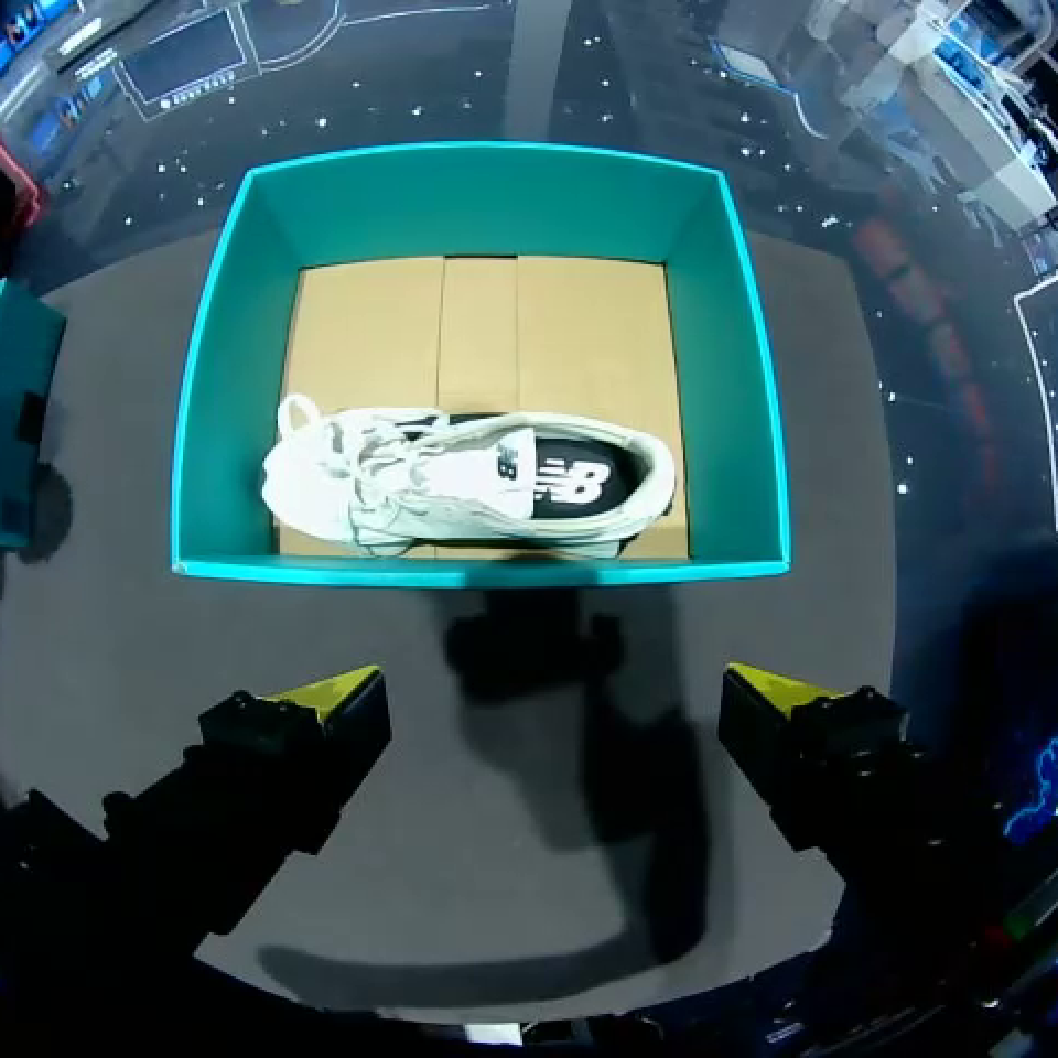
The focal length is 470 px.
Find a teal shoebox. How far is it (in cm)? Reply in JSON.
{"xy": [419, 199], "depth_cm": 30.2}
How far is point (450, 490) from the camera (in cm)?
26.8
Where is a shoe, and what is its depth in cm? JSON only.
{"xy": [371, 479], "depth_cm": 26.6}
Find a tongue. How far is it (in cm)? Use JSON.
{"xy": [492, 474], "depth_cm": 27.0}
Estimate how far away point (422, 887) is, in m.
0.325
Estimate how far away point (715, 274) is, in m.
0.311
